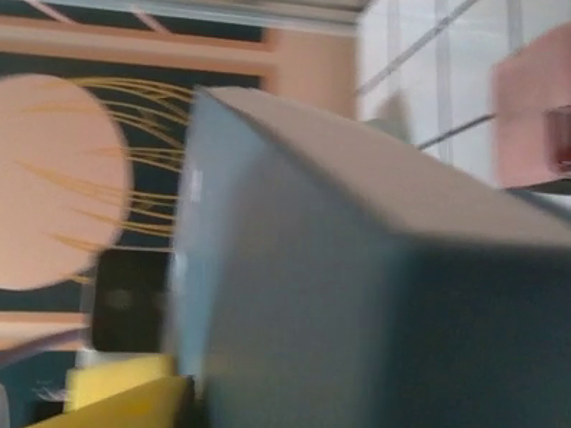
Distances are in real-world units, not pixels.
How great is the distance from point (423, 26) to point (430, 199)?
1.726 ft

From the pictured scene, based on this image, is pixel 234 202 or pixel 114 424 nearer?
pixel 114 424

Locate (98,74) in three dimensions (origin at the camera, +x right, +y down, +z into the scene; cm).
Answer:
(-22.9, -17.2, 68.4)

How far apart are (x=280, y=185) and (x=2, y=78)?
696 millimetres

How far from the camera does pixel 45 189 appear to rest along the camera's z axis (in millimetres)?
660

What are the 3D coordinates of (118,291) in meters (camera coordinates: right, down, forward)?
(-0.066, 0.031, 0.223)

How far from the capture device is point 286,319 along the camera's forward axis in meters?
0.06

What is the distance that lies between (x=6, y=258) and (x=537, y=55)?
1.919 ft

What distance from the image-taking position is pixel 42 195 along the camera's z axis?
65.8cm

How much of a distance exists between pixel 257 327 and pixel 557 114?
0.25m

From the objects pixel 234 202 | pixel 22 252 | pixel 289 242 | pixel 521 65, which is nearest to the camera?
pixel 289 242

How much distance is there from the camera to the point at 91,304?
0.22 m

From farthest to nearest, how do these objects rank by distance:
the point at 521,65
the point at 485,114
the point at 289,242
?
1. the point at 485,114
2. the point at 521,65
3. the point at 289,242

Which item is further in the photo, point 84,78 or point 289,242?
point 84,78

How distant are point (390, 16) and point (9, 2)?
17.76 inches

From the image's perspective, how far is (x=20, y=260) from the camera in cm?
64.6

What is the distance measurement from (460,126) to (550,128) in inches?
7.43

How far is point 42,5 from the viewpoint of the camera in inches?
26.50

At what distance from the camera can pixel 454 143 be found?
1.550 ft

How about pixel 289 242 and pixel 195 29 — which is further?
pixel 195 29

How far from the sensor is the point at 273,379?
0.07m

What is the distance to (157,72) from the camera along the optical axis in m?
0.70

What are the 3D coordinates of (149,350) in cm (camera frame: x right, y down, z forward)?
(-5.3, 5.3, 21.9)
